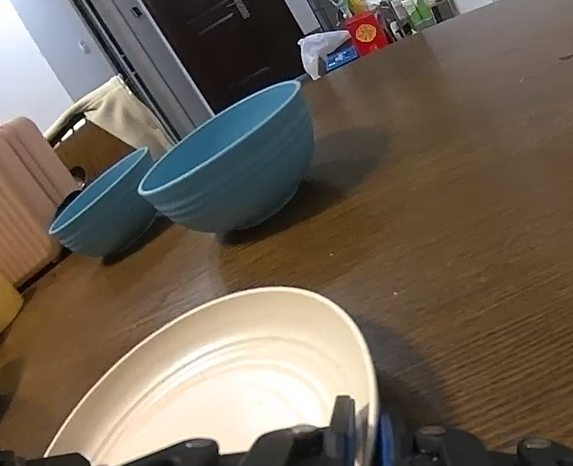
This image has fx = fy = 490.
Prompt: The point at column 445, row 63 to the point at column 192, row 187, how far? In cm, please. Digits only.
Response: 31.3

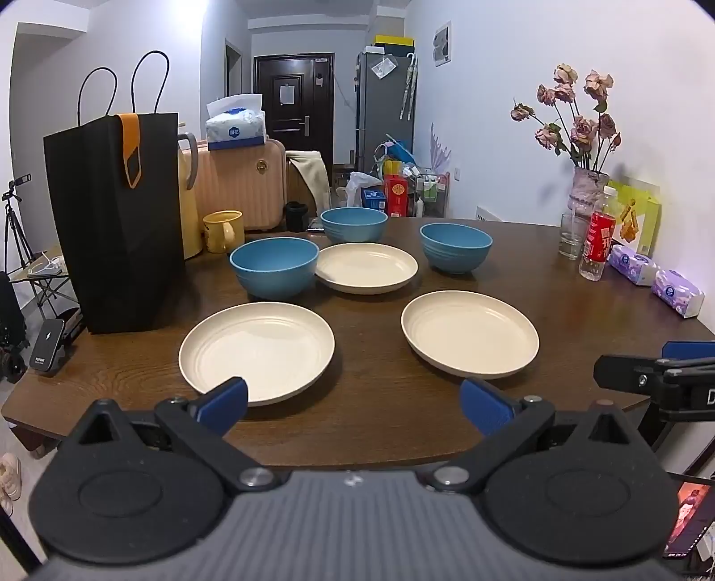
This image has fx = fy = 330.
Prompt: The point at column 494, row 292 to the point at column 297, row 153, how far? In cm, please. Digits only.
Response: 79.8

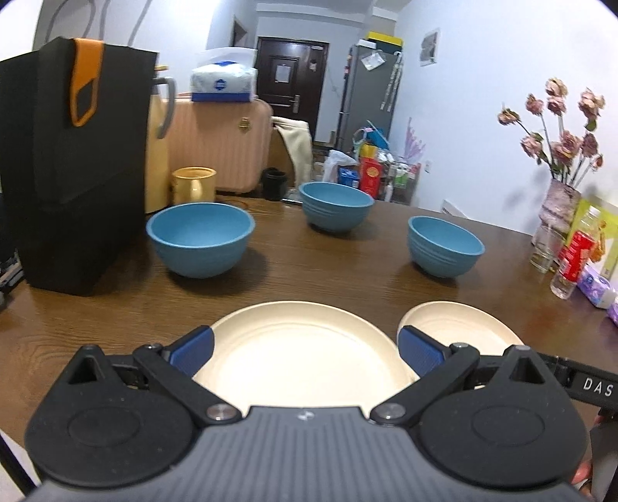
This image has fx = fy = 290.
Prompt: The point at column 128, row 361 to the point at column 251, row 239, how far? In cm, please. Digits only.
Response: 43.7

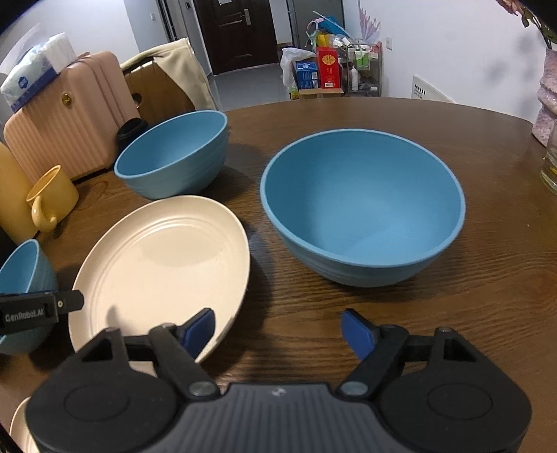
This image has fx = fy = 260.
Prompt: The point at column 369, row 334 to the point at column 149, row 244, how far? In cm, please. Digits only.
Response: 24.2

